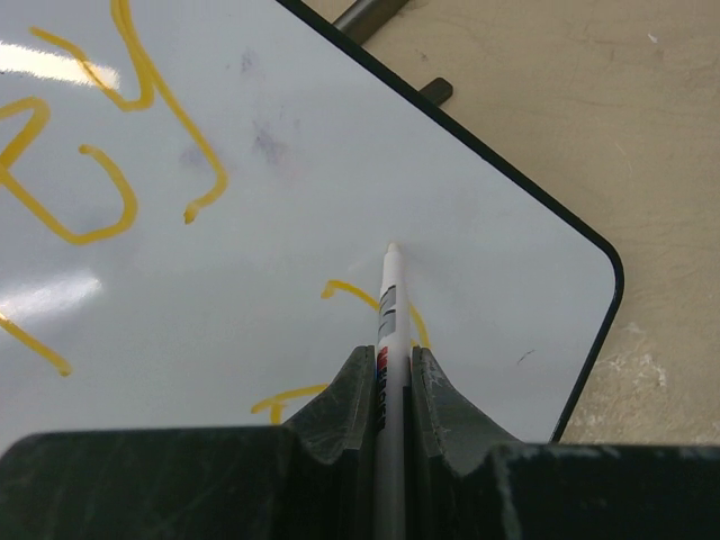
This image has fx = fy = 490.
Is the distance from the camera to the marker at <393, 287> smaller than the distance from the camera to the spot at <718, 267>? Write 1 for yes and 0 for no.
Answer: 1
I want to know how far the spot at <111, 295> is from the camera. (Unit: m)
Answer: 0.157 m.
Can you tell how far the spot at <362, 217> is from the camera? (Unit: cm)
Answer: 17.3 cm.
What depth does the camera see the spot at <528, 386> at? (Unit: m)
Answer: 0.190 m.
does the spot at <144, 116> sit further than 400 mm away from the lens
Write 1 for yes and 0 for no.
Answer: 0
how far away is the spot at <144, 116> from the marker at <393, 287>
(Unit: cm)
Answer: 9.5 cm.
